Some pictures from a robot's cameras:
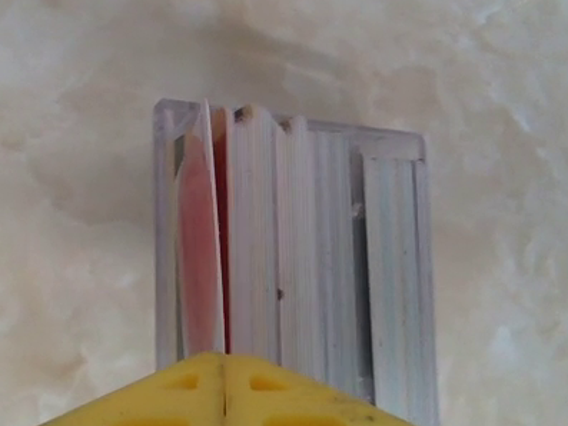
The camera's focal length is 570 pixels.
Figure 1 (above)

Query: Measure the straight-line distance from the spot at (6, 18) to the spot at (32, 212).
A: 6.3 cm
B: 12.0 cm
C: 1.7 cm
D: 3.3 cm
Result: A
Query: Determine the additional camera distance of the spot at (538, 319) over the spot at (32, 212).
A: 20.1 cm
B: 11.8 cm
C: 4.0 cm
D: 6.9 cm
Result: B
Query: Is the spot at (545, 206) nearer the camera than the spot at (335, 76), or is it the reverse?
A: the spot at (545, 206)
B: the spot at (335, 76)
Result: B
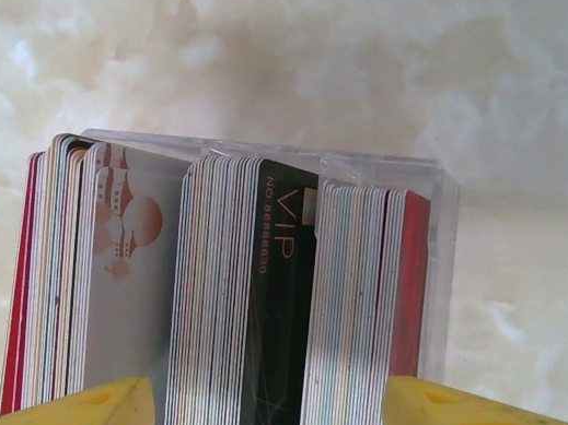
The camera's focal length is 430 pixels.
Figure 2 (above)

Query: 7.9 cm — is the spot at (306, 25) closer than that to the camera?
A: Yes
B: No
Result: B
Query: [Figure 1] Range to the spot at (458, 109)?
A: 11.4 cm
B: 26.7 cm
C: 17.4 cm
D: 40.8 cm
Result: B
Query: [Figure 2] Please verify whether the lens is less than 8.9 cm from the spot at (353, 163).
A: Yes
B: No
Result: B
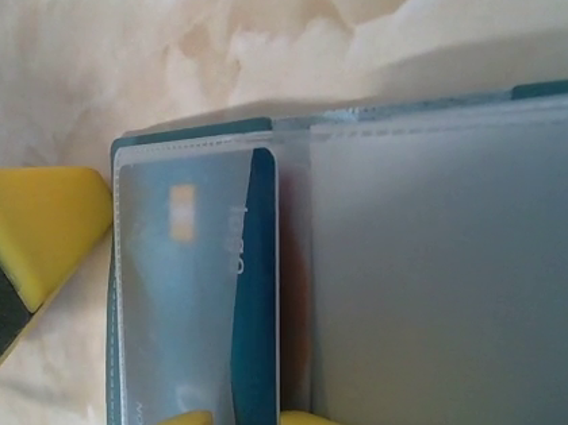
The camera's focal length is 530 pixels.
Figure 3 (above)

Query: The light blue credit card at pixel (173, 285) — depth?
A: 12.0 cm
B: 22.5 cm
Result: A
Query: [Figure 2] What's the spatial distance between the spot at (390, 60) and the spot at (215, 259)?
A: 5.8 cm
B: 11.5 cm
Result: B
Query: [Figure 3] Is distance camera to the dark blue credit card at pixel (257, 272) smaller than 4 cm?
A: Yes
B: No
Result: B
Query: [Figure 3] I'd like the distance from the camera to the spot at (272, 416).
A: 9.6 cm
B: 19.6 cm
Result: A
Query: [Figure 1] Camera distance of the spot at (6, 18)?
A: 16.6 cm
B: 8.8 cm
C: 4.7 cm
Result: A
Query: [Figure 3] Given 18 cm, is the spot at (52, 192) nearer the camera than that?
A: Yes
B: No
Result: A
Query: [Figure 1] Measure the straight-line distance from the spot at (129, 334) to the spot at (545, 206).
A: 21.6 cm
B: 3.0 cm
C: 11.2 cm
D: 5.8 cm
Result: A
